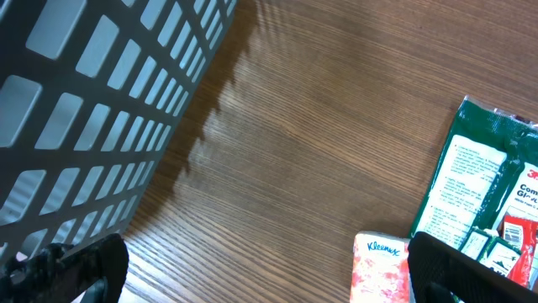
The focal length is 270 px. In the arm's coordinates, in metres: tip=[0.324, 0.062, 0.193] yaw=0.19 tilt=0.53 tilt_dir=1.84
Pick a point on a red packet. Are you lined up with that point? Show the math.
Red packet: pixel (519, 227)
Going straight down, the gripper lands at: (277, 197)
Gap right in the image ≈ 0.241 m
Gap up in the image ≈ -0.026 m
Image right, in the arm's axes = (cos(yaw), sin(yaw)) = (cos(0.19), sin(0.19)) = (0.982, 0.189)
Image up, in the arm's axes = (-sin(yaw), cos(yaw)) = (-0.189, 0.982)
Move = gap right * image right + gap up * image up = 0.241 * (0.982, 0.189) + (-0.026) * (-0.189, 0.982) = (0.242, 0.020) m
Target = tip + move = (0.324, 0.062) + (0.242, 0.020) = (0.566, 0.082) m
Distance to move = sqrt(0.242^2 + 0.020^2) = 0.243 m
Lined up (within 0.02 m)? 0.243 >= 0.02, so no
